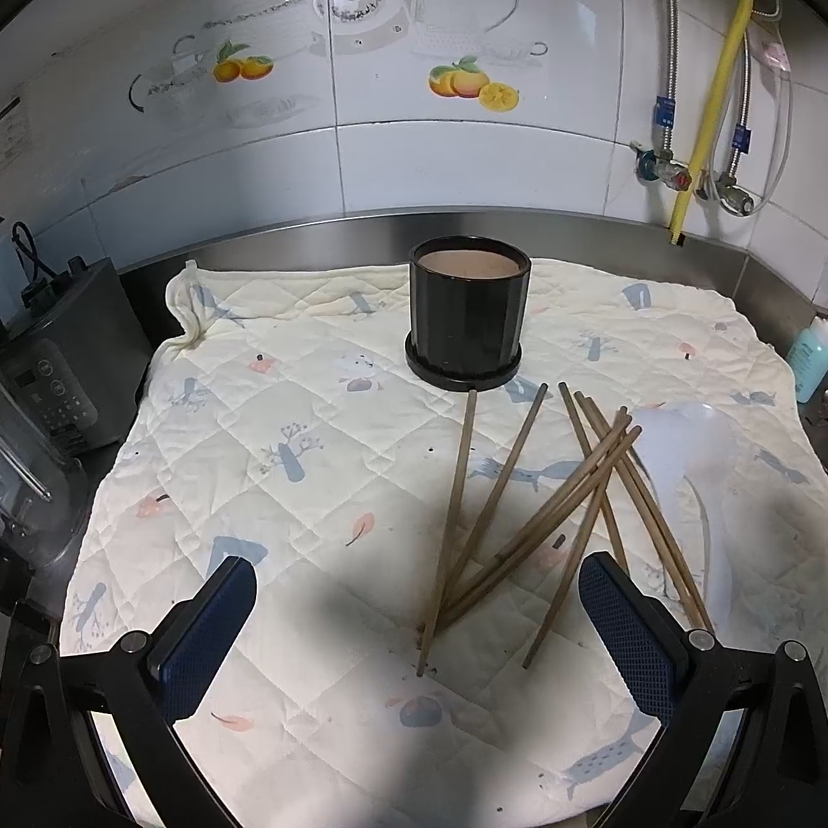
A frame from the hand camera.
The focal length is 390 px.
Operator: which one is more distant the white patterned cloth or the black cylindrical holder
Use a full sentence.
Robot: Comparing the white patterned cloth with the black cylindrical holder, the object at greater depth is the white patterned cloth.
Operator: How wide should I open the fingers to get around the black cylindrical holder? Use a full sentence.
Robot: The real width of the black cylindrical holder is roughly 3.8 inches.
